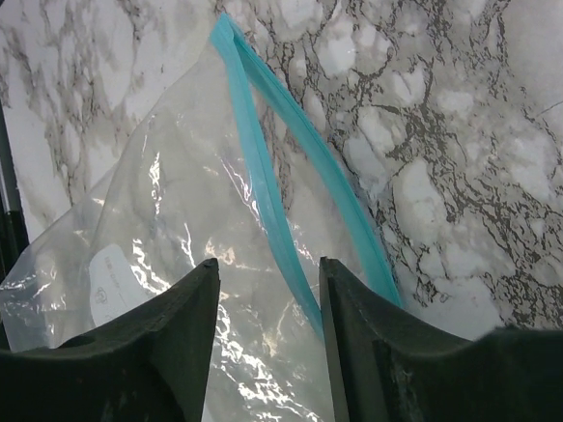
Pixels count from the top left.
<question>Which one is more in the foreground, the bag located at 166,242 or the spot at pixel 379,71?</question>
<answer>The spot at pixel 379,71.</answer>
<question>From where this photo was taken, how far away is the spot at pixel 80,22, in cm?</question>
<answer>33.9 cm.</answer>
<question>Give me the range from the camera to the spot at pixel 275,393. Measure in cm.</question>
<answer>22.2 cm.</answer>
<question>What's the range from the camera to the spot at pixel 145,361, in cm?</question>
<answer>7.0 cm.</answer>
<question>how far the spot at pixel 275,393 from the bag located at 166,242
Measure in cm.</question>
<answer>12.6 cm.</answer>
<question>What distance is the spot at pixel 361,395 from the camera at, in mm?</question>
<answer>72 mm.</answer>
